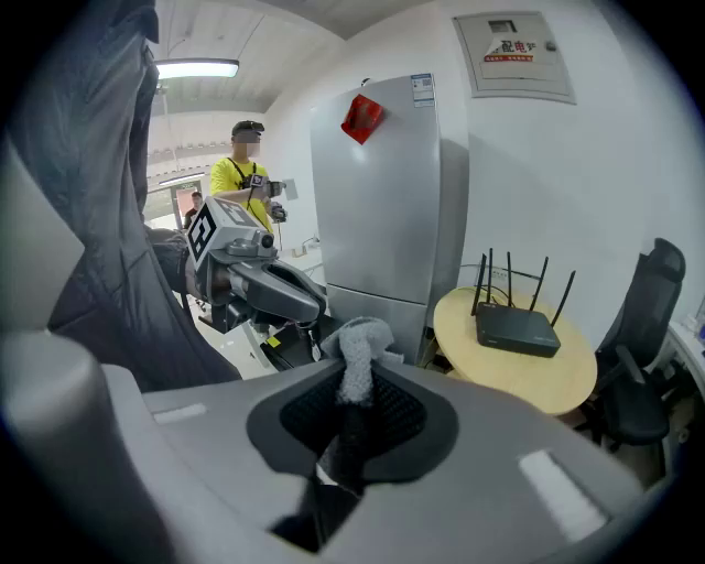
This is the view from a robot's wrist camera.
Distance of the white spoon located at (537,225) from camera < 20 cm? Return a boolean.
can't see any white spoon

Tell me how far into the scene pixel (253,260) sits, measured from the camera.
about 17.8 cm

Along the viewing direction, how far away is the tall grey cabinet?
about 51.7 cm

